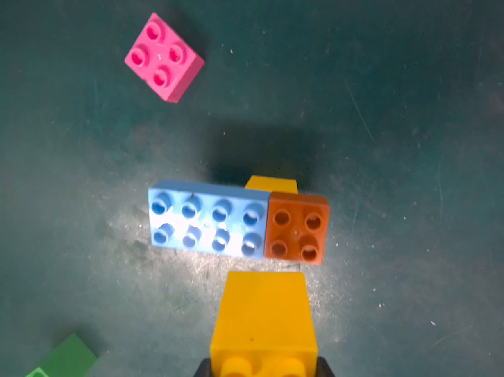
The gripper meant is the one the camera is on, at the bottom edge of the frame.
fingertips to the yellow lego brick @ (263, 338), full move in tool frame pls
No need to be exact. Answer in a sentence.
Seen from the gripper's frame, the fingertips reach the yellow lego brick @ (263, 338) by moving 0 centimeters right, 2 centimeters up and 0 centimeters back.
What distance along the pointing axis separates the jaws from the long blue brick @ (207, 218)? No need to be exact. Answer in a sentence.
Along where the gripper points, the separation between its tips and the long blue brick @ (207, 218) is 7 centimeters.
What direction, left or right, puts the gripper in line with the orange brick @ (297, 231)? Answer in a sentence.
Relative to the end effector, the orange brick @ (297, 231) falls on the right.
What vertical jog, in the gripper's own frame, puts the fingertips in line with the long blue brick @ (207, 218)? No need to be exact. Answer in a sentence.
On the wrist cam picture, the long blue brick @ (207, 218) is away from where the fingers aim, vertically, by 2 centimeters up.
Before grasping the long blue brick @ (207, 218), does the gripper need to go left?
Yes
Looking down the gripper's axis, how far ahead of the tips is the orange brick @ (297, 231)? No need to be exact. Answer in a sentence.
For the fingertips to be even with the orange brick @ (297, 231), the arm must advance 7 centimeters.
